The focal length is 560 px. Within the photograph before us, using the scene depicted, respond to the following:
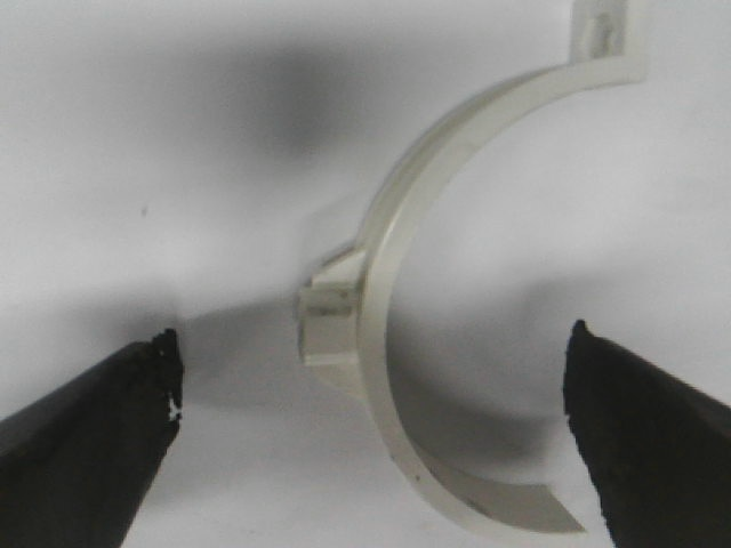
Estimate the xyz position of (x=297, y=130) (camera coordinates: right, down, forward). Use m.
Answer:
(-0.016, -0.028, 0.132)

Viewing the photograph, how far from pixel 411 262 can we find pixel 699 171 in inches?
3.46

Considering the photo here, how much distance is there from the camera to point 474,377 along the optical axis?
153mm

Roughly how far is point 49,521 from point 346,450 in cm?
9.0

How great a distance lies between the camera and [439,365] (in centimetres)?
14.9

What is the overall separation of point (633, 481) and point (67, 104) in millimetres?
128

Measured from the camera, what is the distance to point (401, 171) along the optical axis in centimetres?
13.4

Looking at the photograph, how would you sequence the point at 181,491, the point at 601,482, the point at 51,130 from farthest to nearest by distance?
the point at 181,491 > the point at 51,130 > the point at 601,482

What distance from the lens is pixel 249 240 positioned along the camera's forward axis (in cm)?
13.4

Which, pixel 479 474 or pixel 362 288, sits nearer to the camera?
pixel 362 288

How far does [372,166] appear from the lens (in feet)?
0.453

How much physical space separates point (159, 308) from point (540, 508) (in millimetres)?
113

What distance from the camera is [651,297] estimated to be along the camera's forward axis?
0.163 meters

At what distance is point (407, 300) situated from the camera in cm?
14.4

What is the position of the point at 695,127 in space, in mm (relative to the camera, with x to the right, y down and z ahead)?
(91, -34, 157)

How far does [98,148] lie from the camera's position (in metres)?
0.123

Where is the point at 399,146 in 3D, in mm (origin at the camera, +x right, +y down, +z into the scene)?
(8, -25, 139)

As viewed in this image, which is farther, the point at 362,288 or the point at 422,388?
the point at 422,388

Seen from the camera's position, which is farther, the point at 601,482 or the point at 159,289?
the point at 159,289

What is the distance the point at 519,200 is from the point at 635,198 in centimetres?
3.5

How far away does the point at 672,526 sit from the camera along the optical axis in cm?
7.6

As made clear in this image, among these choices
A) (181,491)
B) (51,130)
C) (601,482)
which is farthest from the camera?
(181,491)

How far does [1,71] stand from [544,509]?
16.8 cm
